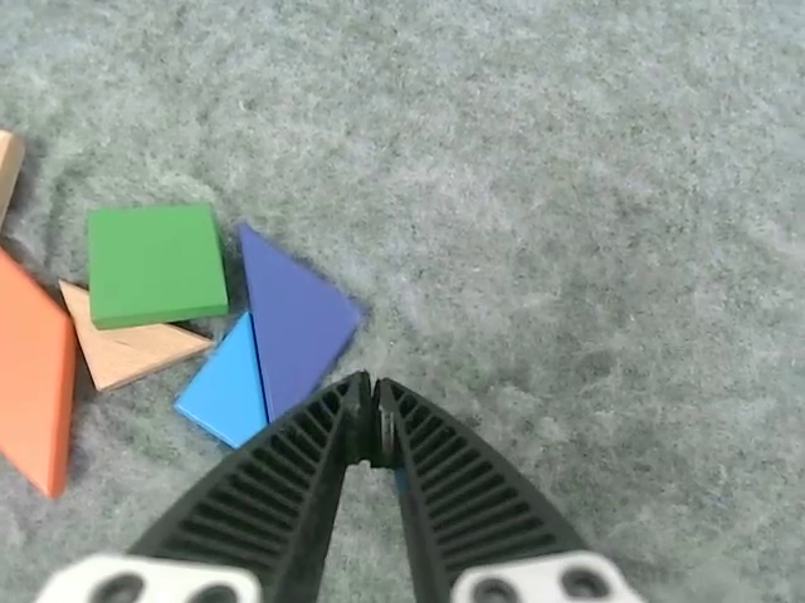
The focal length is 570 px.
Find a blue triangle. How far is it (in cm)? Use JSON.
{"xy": [227, 390], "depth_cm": 16.2}
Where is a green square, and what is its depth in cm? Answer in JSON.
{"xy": [157, 263], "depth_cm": 16.2}
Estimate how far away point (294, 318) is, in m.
0.17
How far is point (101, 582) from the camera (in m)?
0.07
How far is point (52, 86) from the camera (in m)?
0.18
